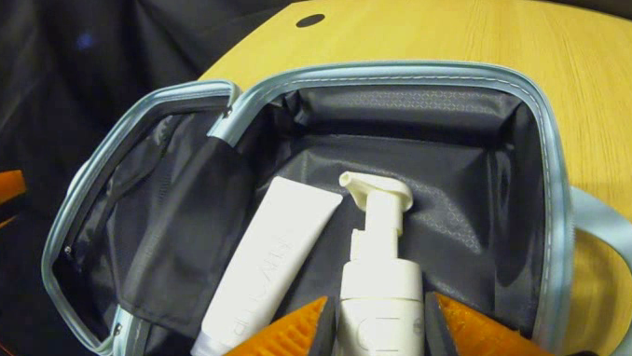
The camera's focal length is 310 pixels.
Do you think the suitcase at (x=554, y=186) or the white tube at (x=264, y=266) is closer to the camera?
suitcase
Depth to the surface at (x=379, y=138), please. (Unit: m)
0.234
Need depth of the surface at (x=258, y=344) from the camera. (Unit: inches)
3.9
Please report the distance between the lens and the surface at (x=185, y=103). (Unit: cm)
31.2
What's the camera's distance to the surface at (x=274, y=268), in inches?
7.4
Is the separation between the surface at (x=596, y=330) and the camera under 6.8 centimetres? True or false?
False
